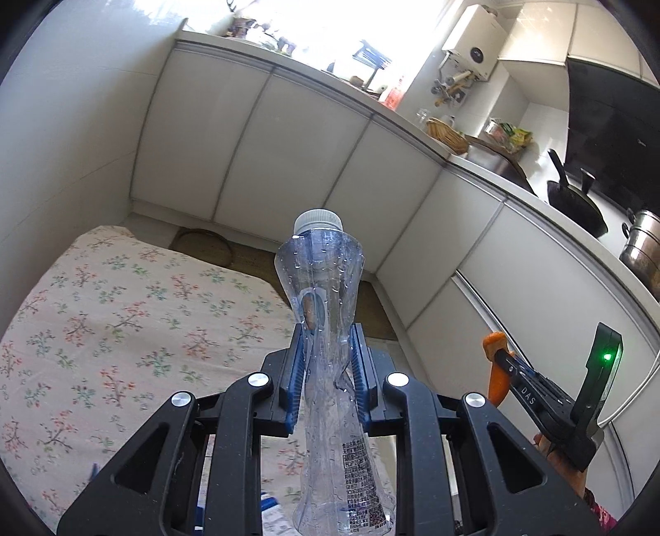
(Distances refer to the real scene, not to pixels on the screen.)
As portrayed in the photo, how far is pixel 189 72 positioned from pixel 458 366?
133.9 centimetres

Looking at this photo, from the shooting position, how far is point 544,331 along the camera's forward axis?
1.561 feet

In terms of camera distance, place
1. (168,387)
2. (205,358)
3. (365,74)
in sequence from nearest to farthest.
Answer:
(168,387), (205,358), (365,74)

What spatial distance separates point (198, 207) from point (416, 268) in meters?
0.917

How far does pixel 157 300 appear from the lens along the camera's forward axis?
33.9cm

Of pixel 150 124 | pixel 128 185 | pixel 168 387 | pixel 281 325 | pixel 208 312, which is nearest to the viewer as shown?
pixel 168 387

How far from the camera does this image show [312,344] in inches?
4.03

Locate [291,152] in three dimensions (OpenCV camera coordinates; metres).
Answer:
(-0.139, -0.423, 0.845)

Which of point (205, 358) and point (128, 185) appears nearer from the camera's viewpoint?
point (205, 358)

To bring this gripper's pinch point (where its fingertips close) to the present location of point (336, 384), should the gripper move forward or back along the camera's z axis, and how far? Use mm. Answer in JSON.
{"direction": "back", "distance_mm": 37}

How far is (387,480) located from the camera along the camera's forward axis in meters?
0.273

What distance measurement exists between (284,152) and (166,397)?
2.742 ft

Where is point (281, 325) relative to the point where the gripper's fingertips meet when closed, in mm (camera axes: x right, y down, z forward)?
(-89, 67, 326)

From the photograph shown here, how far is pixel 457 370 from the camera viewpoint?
0.697 m

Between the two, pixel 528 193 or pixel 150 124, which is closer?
pixel 528 193

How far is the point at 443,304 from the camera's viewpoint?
0.833m

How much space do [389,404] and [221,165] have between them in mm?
951

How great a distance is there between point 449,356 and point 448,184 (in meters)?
0.684

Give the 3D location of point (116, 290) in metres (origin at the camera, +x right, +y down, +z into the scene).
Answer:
(-0.345, 0.033, 0.303)

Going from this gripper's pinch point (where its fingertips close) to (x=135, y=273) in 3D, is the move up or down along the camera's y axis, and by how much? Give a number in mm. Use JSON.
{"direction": "up", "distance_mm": 29}

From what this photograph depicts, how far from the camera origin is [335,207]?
1.015 meters

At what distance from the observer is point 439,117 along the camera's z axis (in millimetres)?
1285

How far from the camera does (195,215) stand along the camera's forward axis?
90.7cm

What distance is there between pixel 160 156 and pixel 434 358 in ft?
4.072

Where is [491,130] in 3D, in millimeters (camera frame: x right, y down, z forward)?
(906, -782, 1060)

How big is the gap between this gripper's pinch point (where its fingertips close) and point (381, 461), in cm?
32.4

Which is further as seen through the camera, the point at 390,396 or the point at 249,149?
the point at 249,149
